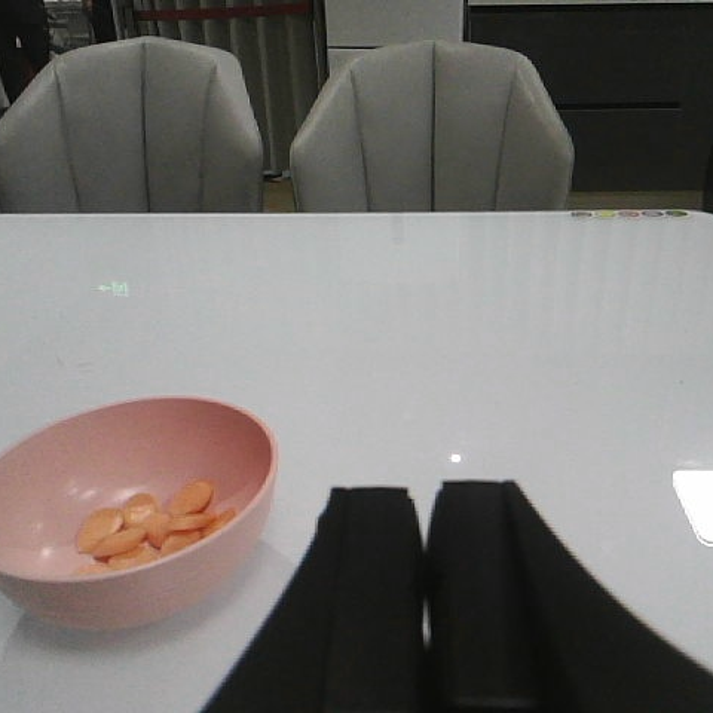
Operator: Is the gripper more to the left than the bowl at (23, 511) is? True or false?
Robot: false
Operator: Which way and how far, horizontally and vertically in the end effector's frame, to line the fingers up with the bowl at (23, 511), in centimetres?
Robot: left 17.5 cm, down 11.6 cm
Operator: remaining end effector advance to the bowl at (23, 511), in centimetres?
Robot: 18.1 cm
